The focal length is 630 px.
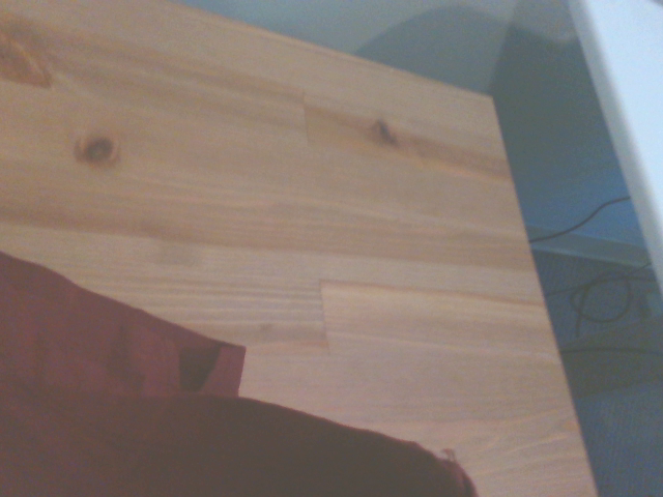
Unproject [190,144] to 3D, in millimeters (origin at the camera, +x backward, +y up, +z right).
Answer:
(-345, 61, -76)

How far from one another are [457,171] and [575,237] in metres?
1.121

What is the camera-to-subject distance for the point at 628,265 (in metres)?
1.664

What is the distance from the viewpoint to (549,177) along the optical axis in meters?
1.196

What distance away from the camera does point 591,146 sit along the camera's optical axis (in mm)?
1114

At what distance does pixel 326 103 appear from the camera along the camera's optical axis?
0.408 metres

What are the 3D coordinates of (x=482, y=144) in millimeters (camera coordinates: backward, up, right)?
(-474, 84, 116)

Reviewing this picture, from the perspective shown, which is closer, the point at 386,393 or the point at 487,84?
the point at 386,393

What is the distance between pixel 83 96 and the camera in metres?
0.323

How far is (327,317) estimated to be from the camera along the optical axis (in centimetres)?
34.8

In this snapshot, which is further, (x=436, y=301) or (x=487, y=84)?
(x=487, y=84)

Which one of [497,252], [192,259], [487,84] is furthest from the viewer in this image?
[487,84]

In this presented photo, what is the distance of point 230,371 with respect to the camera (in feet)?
1.000

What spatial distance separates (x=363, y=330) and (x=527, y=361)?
0.128 metres

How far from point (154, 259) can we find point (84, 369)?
0.213ft

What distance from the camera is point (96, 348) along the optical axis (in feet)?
0.904

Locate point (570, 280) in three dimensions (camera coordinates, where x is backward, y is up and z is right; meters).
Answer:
(-1.526, -0.059, 0.584)

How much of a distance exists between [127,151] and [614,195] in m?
1.195

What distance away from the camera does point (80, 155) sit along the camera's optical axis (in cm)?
31.0

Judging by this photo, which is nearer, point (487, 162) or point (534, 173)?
point (487, 162)

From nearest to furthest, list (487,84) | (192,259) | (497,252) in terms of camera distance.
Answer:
(192,259) < (497,252) < (487,84)

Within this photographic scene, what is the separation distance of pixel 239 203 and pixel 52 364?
0.426 feet

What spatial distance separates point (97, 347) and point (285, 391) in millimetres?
94
